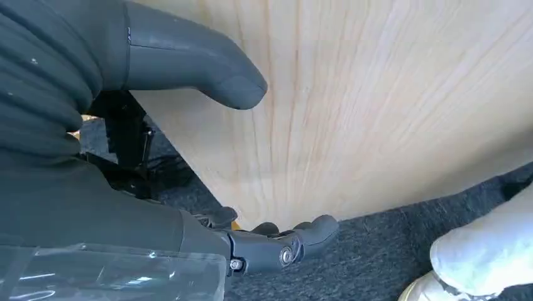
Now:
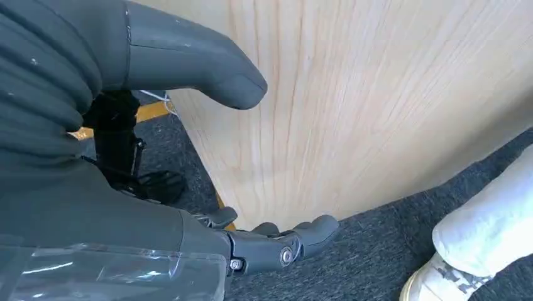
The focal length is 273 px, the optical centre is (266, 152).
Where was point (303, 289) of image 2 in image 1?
[301, 284]
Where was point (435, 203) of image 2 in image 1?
[448, 212]
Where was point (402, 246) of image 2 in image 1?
[407, 252]
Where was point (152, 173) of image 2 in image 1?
[164, 156]
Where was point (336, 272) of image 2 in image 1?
[336, 271]
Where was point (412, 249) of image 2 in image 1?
[416, 257]
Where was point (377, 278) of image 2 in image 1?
[377, 282]
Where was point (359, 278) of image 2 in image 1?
[359, 280]
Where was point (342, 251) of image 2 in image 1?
[345, 251]
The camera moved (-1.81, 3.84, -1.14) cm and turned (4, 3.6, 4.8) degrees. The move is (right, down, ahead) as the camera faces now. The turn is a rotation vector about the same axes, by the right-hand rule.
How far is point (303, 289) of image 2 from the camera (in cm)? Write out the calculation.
In image 1: (301, 284)
Lens distortion: small
Corrected for the turn = (301, 284) rotated by (-4, -3.6, -4.8) degrees = (297, 304)
Disparity in y = 304 − 289 = 15 px
Pixels from centre = 304 − 152 = 152 px
Depth = (focal length × move down − pixels from centre × move ahead) / disparity = (273 × 3.84 − 152 × (-1.14)) / 15 = (1048.32 − (-173.28)) / 15 = 1221.6 / 15 = 81.4 cm
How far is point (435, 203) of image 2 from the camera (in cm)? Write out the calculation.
In image 1: (448, 212)
Lens distortion: small
Corrected for the turn = (448, 212) rotated by (-4, -3.6, -4.8) degrees = (432, 215)
Disparity in y = 215 − 203 = 12 px
Pixels from centre = 215 − 152 = 63 px
Depth = (focal length × move down − pixels from centre × move ahead) / disparity = (273 × 3.84 − 63 × (-1.14)) / 12 = (1048.32 − (-71.82)) / 12 = 1120.14 / 12 = 93.3 cm
